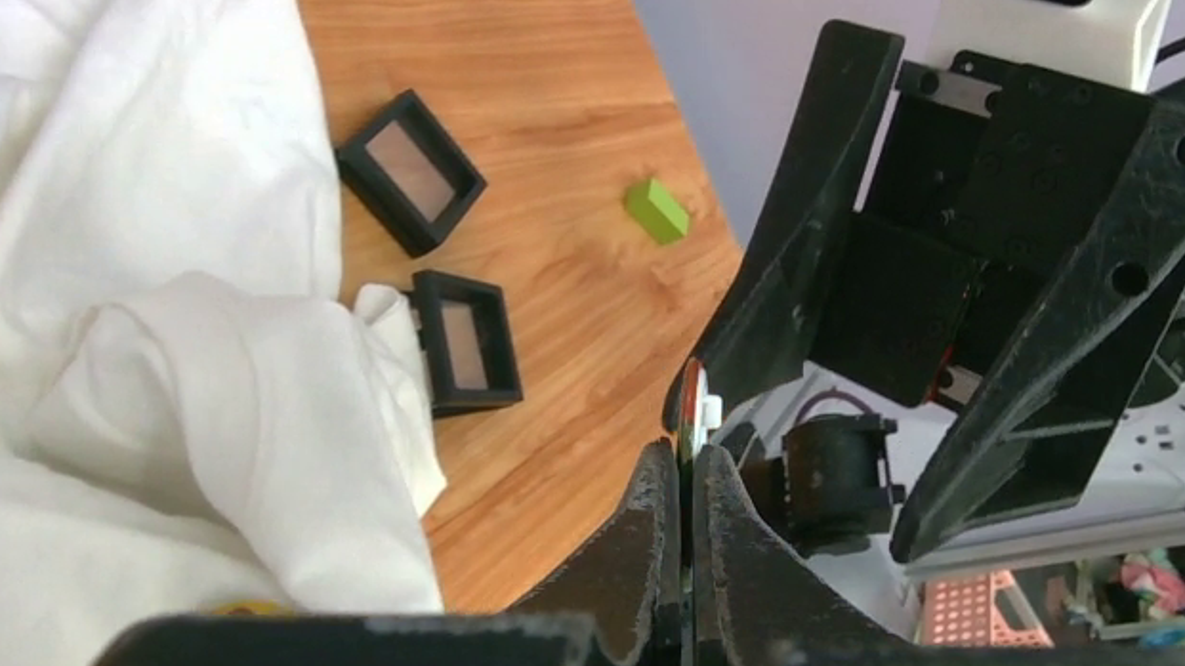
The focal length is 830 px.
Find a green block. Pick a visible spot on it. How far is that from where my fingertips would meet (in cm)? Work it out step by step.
Where the fingertips would meet: pixel (688, 459), depth ≈ 14.9 cm
Green block: pixel (655, 210), depth ≈ 65.0 cm
Ahead = object depth - fingertip depth = 65.0 - 14.9 = 50.1 cm
Right of the fingertips ≈ -3.1 cm
Down from the fingertips ≈ -13.7 cm
Total distance = √(ahead² + right² + down²) = √(50.1² + (-3.1)² + (-13.7)²) = 52.0 cm
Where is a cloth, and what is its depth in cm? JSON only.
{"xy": [155, 436], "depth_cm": 25.4}
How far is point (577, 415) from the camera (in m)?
0.535
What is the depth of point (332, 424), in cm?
25.2
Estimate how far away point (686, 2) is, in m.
0.804
